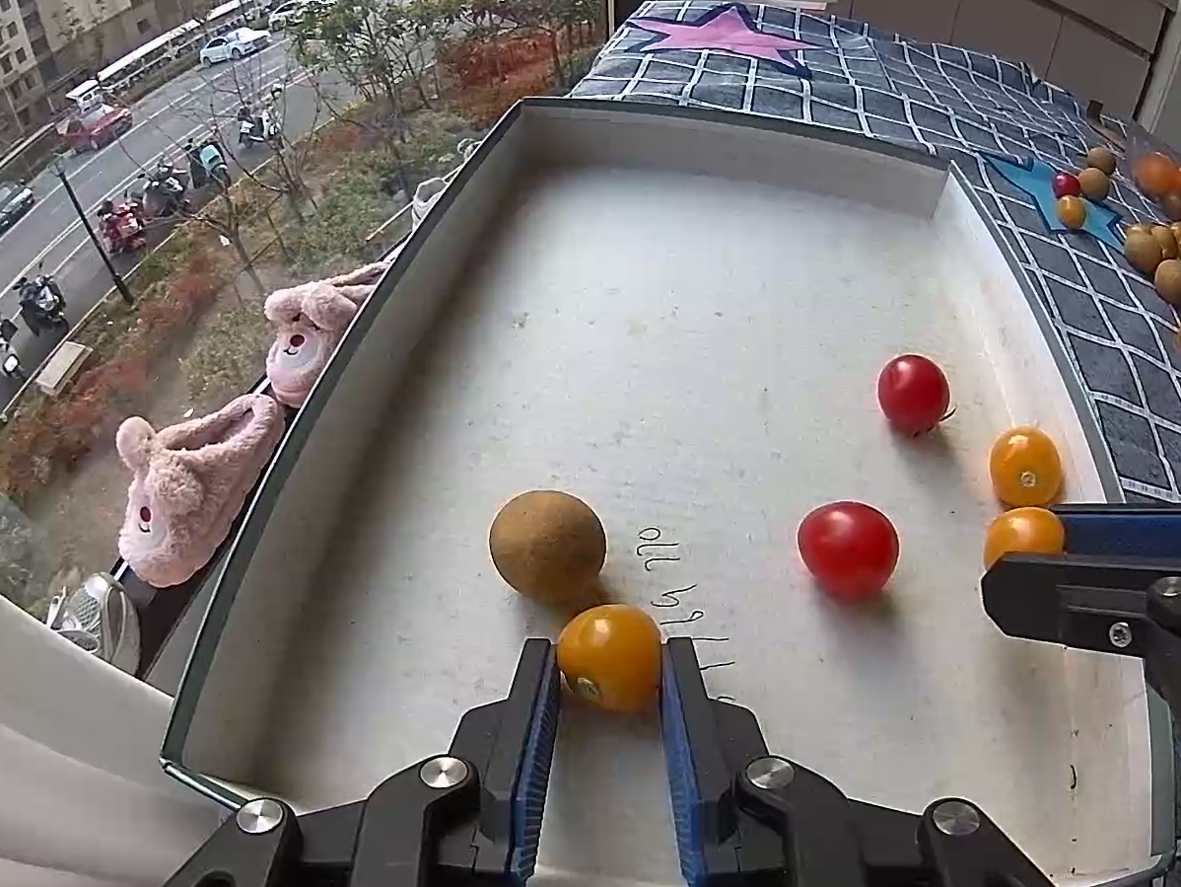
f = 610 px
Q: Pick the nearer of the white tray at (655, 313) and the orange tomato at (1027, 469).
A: the orange tomato
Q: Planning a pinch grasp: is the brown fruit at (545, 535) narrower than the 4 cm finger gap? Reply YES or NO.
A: YES
